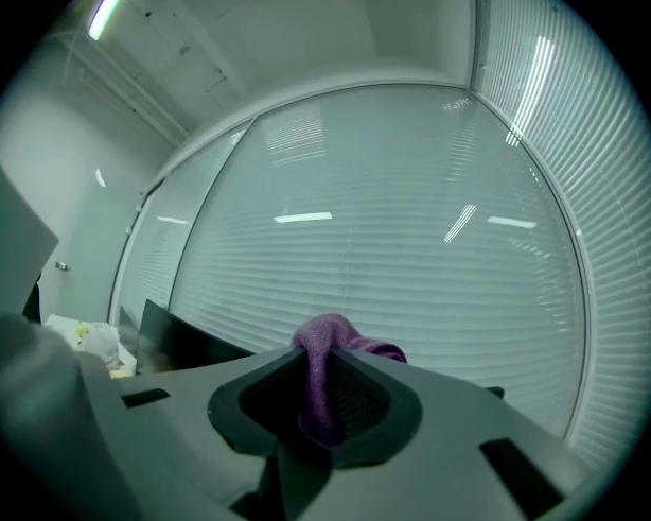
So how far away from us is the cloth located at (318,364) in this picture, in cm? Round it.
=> The camera is 10 cm from the cloth located at (318,364).
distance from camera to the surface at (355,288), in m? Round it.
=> Somewhere near 0.29 m.
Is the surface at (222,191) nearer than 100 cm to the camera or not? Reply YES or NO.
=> YES
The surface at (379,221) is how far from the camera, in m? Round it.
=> The depth is 0.33 m.
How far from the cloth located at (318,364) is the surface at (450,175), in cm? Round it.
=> Estimated: 47 cm.
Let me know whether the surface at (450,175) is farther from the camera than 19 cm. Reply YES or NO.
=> YES
